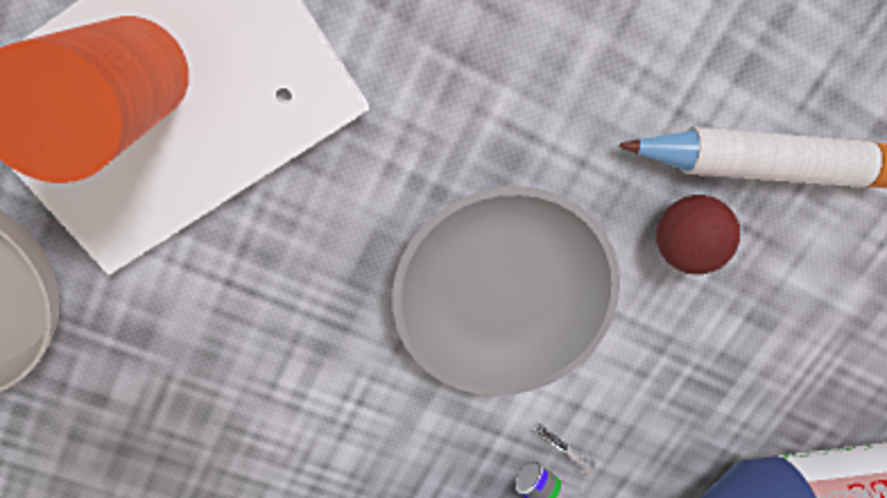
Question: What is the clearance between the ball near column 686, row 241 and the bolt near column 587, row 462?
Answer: 3 in

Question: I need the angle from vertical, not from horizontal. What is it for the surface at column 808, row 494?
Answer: 20°

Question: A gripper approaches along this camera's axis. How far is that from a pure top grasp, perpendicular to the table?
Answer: 22°

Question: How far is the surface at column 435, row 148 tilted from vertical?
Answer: 90°

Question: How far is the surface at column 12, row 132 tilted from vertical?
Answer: 90°

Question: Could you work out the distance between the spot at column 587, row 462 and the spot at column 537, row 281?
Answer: 3 in

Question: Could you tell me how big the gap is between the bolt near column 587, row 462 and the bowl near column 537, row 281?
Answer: 1 in

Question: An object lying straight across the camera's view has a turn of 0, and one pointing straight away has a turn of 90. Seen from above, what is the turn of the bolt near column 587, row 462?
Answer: 43°

